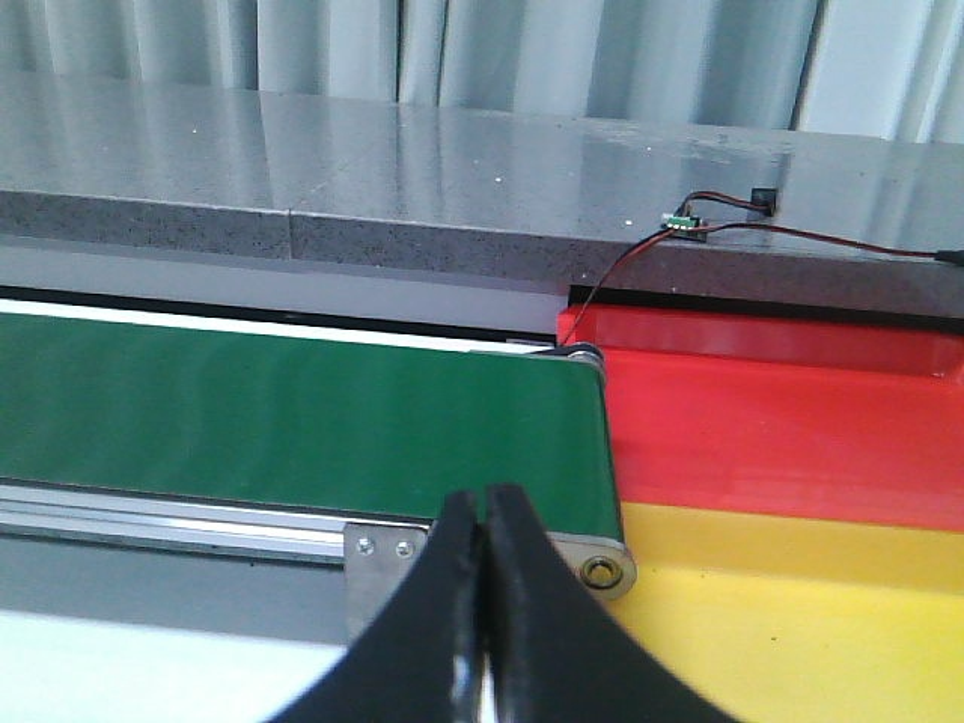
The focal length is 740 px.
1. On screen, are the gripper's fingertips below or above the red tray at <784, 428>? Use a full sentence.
In the picture, the gripper's fingertips are below the red tray at <784, 428>.
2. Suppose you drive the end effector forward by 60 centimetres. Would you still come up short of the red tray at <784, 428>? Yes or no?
no
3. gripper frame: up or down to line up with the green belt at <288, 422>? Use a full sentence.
To aim directly at the green belt at <288, 422>, the end effector must shift, in its own frame, down.
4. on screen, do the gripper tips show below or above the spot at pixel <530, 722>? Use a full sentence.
In the frame, the gripper tips are above the spot at pixel <530, 722>.
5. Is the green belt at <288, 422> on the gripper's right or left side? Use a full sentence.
For alignment with the green belt at <288, 422>, the direction of travel is left.
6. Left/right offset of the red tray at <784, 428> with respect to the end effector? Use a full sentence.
To line the gripper up with the red tray at <784, 428>, it needs to move 20.0 centimetres right.
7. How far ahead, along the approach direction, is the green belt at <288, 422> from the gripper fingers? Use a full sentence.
The along-axis distance from the fingertips to the green belt at <288, 422> works out to 21.7 centimetres.
